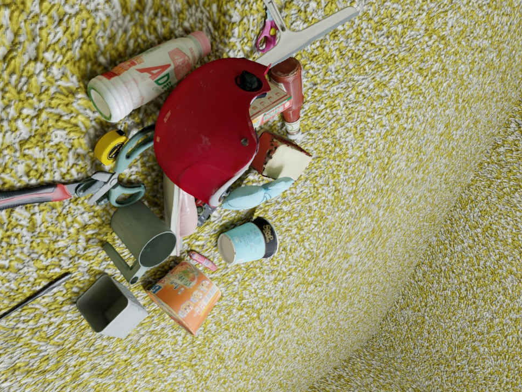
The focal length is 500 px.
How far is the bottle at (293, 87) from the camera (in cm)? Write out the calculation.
Edge pixels: (287, 58), (293, 140)
Physical size: about 16.8 cm
Size in pixels = sqrt((293 - 287)^2 + (140 - 58)^2) = 82 px
Distance from the camera = focal length * physical size / size in pixels = 500 * 16.8 / 82 = 102.4 cm
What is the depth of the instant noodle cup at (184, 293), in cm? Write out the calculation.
Edge pixels: (164, 276), (207, 316)
Physical size: about 13.4 cm
Size in pixels = sqrt((207 - 164)^2 + (316 - 276)^2) = 59 px
Distance from the camera = focal length * physical size / size in pixels = 500 * 13.4 / 59 = 113.6 cm
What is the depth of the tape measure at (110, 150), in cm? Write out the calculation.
Edge pixels: (120, 129), (100, 161)
Physical size: about 5.9 cm
Size in pixels = sqrt((120 - 100)^2 + (161 - 129)^2) = 38 px
Distance from the camera = focal length * physical size / size in pixels = 500 * 5.9 / 38 = 77.6 cm
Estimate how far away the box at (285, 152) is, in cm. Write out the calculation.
Edge pixels: (258, 138), (310, 161)
Physical size: about 12.6 cm
Size in pixels = sqrt((310 - 258)^2 + (161 - 138)^2) = 57 px
Distance from the camera = focal length * physical size / size in pixels = 500 * 12.6 / 57 = 110.5 cm
